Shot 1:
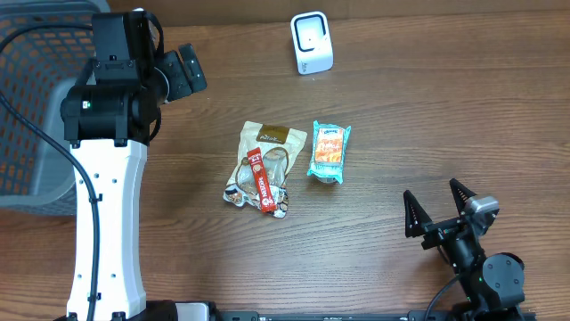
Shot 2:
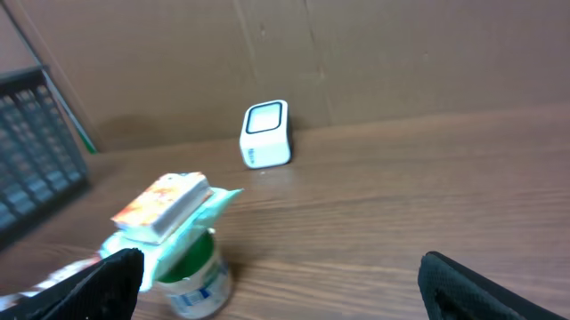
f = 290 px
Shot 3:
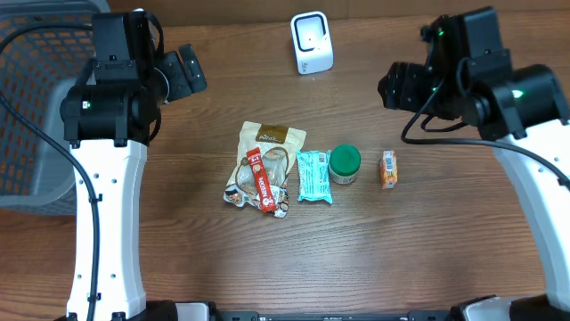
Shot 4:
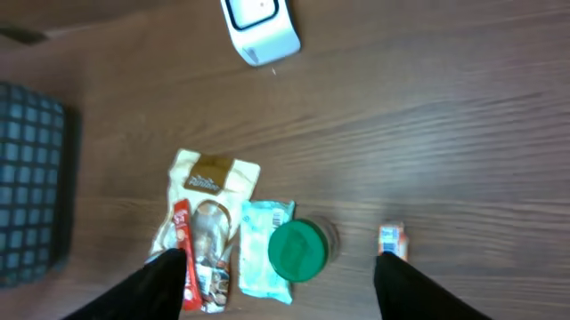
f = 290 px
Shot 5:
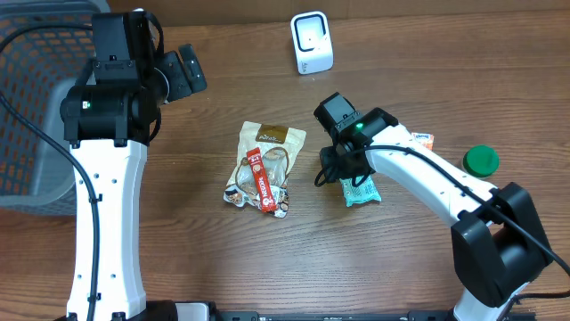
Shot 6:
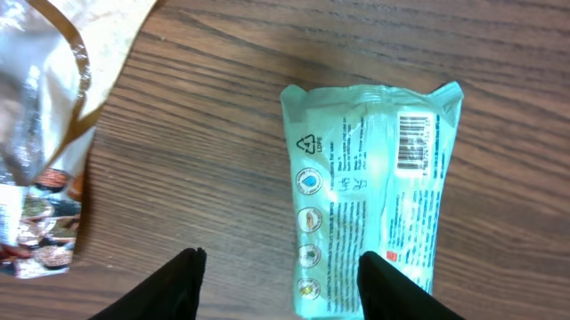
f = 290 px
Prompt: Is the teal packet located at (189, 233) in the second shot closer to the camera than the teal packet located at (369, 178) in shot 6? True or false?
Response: False

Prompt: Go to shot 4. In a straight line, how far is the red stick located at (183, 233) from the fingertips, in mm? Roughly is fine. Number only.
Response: 373

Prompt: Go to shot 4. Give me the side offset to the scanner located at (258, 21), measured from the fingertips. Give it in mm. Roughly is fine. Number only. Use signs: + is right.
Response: -35

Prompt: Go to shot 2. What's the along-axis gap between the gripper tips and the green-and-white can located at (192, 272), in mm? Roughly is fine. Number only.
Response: 125

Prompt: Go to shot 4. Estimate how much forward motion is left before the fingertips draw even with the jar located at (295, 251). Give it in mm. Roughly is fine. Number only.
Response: 171

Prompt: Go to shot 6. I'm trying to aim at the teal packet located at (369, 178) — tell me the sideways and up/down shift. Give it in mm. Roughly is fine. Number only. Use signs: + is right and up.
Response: [43, 3]

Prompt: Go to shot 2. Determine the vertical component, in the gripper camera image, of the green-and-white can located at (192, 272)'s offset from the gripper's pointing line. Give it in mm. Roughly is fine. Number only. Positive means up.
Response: -134

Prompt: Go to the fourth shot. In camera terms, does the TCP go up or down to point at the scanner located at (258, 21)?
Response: up

